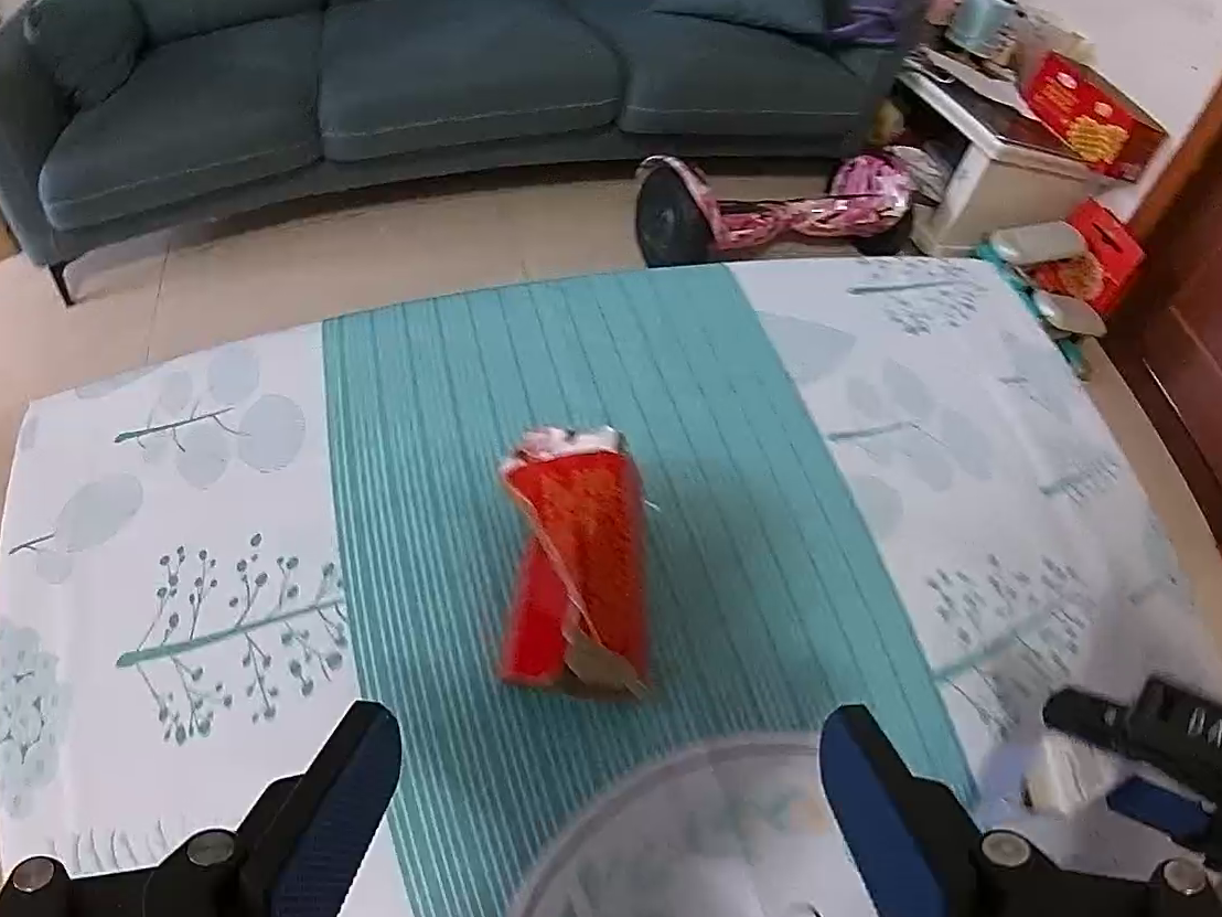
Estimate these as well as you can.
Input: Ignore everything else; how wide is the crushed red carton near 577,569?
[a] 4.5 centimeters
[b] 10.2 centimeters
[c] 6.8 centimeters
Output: [a] 4.5 centimeters
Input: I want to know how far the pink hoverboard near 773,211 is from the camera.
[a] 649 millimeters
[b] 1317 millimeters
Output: [b] 1317 millimeters
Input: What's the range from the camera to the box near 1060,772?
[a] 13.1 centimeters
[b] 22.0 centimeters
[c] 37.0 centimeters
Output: [b] 22.0 centimeters
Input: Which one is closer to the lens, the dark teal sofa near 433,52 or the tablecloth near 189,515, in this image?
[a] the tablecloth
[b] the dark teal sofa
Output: [a] the tablecloth
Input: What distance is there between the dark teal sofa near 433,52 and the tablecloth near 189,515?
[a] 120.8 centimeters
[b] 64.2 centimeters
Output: [a] 120.8 centimeters
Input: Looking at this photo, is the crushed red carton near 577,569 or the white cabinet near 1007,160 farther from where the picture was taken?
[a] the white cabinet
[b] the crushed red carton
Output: [a] the white cabinet
